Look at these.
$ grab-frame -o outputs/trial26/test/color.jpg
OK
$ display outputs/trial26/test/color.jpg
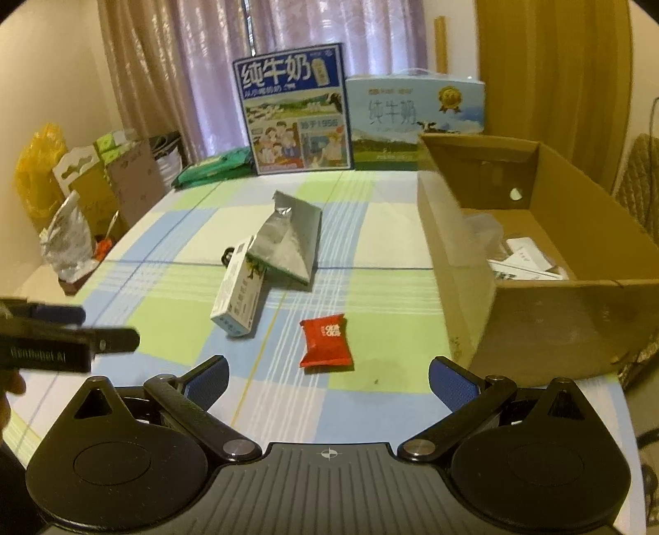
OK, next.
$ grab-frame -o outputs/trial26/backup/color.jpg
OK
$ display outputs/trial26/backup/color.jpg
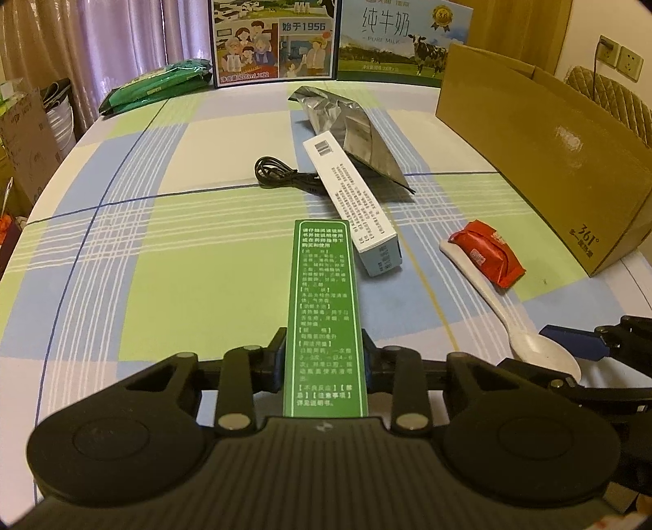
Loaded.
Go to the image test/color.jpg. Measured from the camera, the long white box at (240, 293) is 33 cm away.
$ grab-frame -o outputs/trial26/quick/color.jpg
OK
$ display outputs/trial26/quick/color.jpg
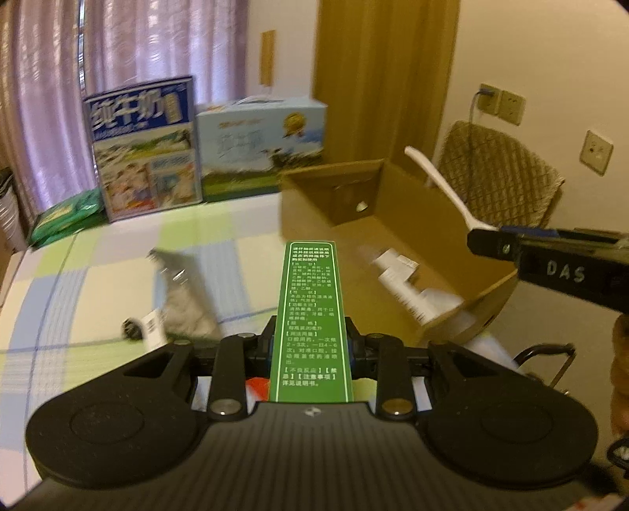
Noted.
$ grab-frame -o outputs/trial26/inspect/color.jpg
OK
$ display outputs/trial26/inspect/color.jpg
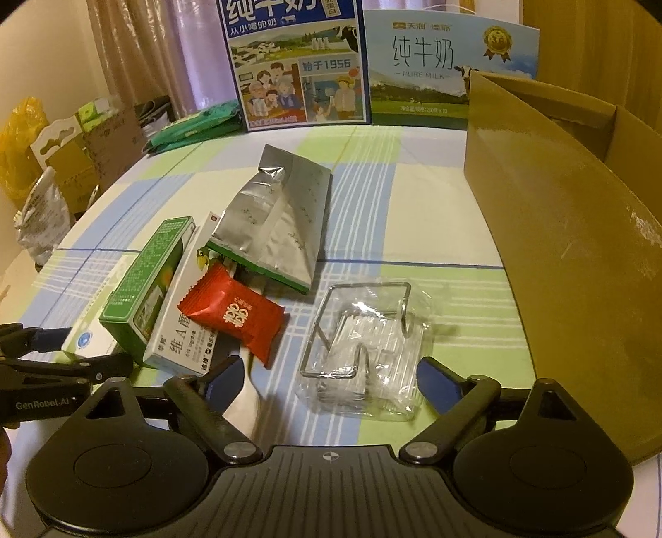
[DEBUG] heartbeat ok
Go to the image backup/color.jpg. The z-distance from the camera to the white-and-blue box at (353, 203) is 20 cm.
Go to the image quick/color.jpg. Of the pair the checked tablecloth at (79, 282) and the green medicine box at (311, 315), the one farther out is the checked tablecloth.
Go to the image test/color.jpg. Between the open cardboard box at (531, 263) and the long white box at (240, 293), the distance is 32 cm.
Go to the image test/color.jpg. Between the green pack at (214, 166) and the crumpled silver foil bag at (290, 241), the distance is 42 cm.
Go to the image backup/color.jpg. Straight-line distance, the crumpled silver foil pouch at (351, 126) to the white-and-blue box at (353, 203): 10 cm.
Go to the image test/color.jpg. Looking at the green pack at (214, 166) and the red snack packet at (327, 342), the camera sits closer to the red snack packet.
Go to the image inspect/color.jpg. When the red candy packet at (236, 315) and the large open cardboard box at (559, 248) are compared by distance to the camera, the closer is the large open cardboard box.
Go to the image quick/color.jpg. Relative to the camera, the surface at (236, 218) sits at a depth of 57 cm.
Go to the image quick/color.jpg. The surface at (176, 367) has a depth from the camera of 8 cm.
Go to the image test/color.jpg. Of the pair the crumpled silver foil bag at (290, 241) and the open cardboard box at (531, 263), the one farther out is the crumpled silver foil bag.
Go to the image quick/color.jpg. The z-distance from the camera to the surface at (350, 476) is 4 cm.
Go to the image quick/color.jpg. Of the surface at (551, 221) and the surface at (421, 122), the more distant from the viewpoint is the surface at (421, 122).
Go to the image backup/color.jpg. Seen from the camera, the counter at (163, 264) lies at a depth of 21 cm.
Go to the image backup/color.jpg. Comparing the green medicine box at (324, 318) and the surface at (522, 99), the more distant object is the surface at (522, 99).
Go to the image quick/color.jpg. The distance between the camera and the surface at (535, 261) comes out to 11 cm.
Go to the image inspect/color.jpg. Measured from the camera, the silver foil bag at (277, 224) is 23 cm away.
